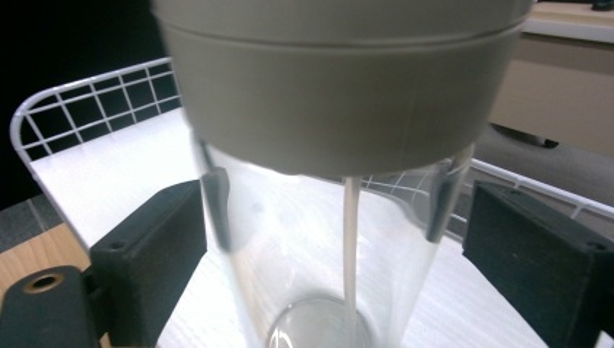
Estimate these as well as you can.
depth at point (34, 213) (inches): 55.1
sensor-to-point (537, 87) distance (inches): 44.4
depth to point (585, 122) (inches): 42.7
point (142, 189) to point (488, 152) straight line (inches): 70.8
